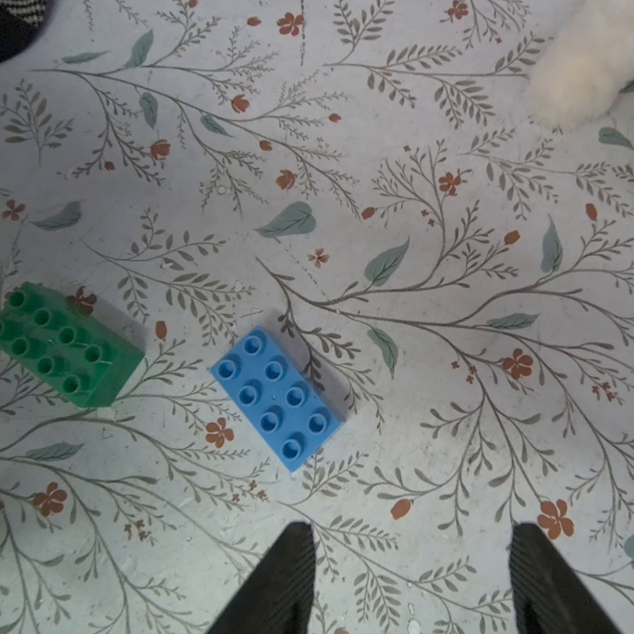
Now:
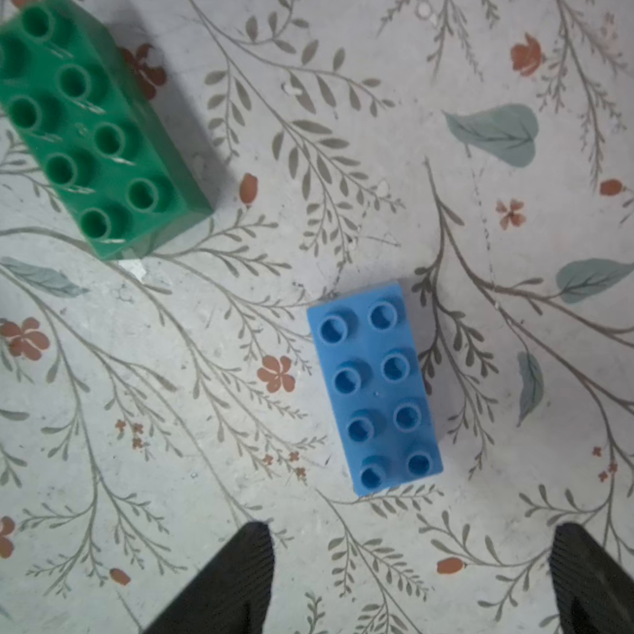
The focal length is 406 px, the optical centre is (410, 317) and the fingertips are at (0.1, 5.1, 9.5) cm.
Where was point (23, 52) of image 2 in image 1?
[17, 325]
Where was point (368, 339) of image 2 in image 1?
[249, 363]
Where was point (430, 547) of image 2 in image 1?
[379, 501]
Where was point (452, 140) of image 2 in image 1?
[266, 240]
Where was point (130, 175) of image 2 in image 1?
[85, 350]
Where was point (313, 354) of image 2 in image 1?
[235, 406]
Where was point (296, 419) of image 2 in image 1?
[243, 457]
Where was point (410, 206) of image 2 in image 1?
[258, 286]
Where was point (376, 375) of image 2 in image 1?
[264, 383]
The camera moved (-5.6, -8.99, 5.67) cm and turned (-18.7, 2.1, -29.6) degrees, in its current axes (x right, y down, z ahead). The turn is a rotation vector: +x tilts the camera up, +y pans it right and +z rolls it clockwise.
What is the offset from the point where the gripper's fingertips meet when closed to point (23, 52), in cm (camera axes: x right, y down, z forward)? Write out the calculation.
Match in image 1: (17, 325)
Lens distortion: small, but non-square pixels can throw off triangulation
Depth ~ 11.6 cm
Right of the camera ~ -11.1 cm
Down from the camera ~ -7.1 cm
From the fingertips = (right, down, depth) - fingertips = (-11.1, -7.1, 11.6) - (0.1, 5.1, 9.5) = (-11.2, -12.2, 2.1) cm
Between the fingers? no
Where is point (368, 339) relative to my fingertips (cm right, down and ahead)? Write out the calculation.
Match in image 1: (249, 363)
Lens distortion: small
With the camera's turn undone = (249, 363) rotated by (18.7, -2.1, 29.6) degrees = (257, 138)
Shift in y = 138 - 339 = -201 px
Pixels from centre = 138 - 317 = -179 px
Depth = (focal length * move down - pixels from centre * move ahead) / shift = (406 * (-8.99) - (-179) * 5.67) / (-201) = (-3649.94 - (-1014.93)) / (-201) = -2635.01 / (-201) = 13.1 cm
Right of the camera = (x - centre x) * depth / focal length = (368 - 410) * 13.1 / 406 = -1.4 cm
Down from the camera = (y - centre y) * depth / focal length = (339 - 317) * 13.1 / 406 = 0.7 cm
From the fingertips = (right, down, depth) - fingertips = (-1.4, 0.7, 13.1) - (0.1, 5.1, 9.5) = (-1.5, -4.4, 3.6) cm
Between the fingers? no
